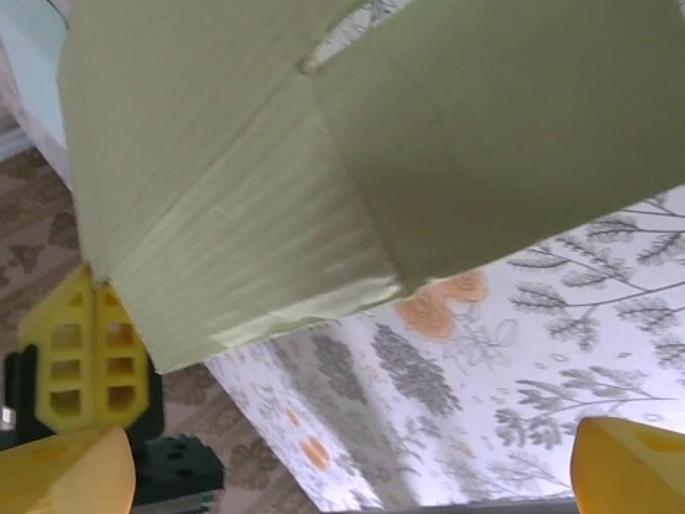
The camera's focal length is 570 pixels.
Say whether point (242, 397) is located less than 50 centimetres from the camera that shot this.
no
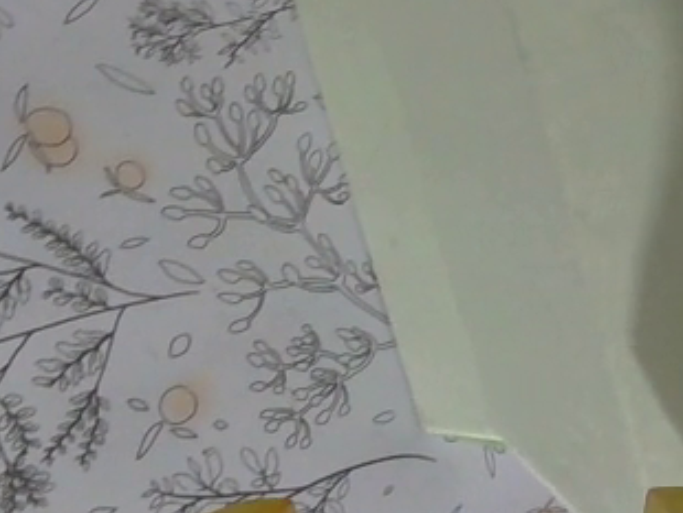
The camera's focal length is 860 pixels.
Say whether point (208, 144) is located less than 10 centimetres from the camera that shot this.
no
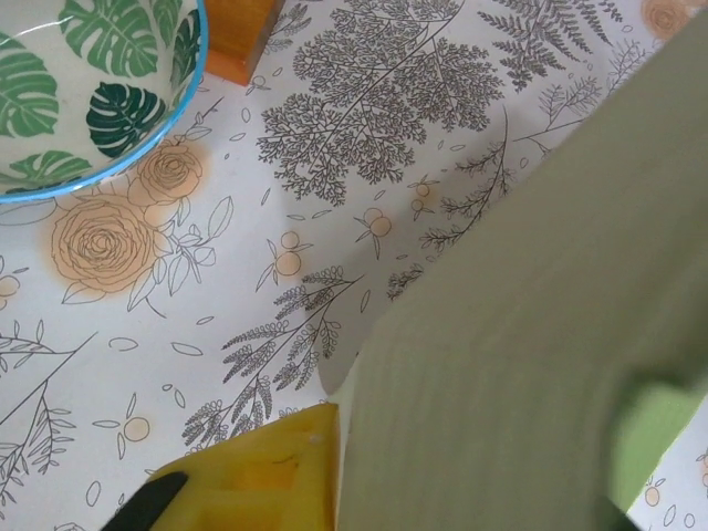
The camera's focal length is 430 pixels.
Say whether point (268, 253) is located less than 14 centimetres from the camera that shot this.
no
